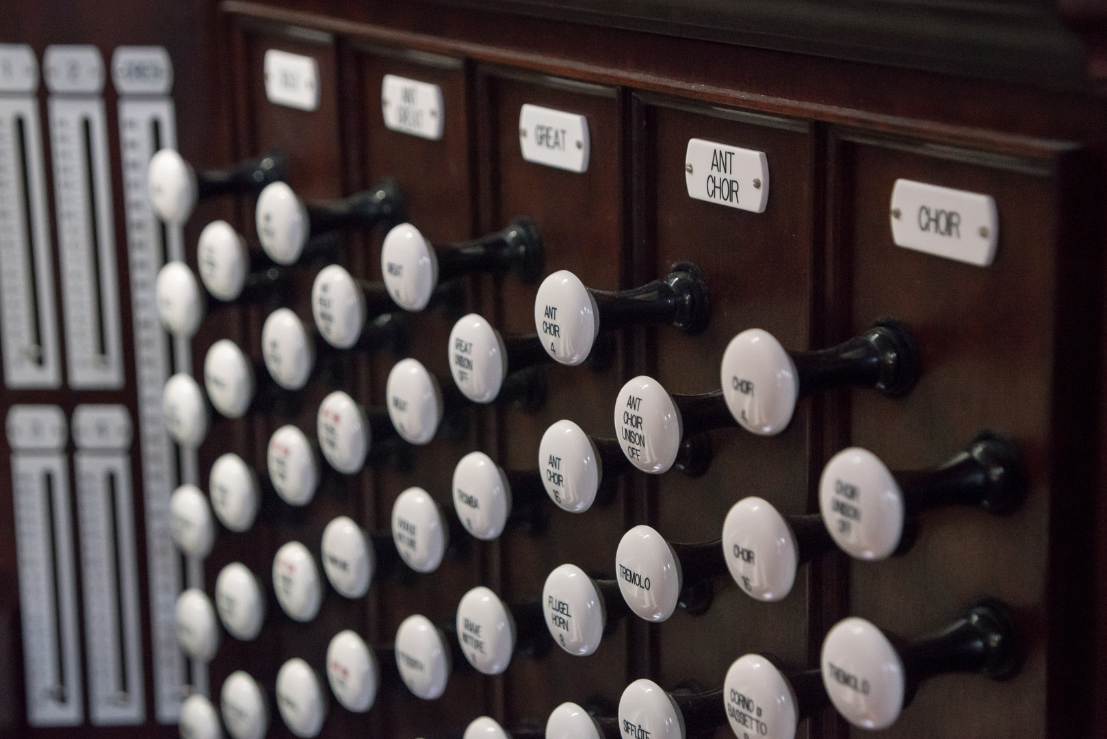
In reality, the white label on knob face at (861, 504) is 3 centimetres wide.
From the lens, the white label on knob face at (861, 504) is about 61 centimetres away.
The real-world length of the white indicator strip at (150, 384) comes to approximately 29 centimetres.
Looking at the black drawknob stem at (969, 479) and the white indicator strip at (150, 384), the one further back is the white indicator strip.
